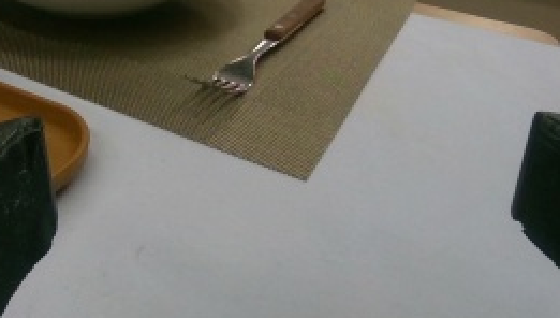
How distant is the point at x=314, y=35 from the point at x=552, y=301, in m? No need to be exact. 0.24
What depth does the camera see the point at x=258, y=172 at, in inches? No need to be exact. 8
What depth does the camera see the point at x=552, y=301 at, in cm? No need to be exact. 18
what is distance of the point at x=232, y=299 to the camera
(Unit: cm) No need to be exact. 16
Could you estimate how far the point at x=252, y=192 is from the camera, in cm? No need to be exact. 20
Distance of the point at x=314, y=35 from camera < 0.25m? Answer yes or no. no
